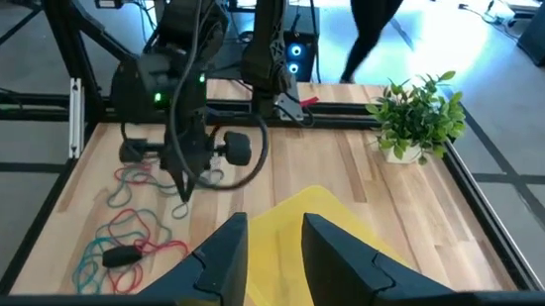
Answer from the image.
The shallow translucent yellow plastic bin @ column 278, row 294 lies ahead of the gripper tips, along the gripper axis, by 266 millimeters.
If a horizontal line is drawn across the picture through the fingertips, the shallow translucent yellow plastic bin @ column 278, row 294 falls below it.
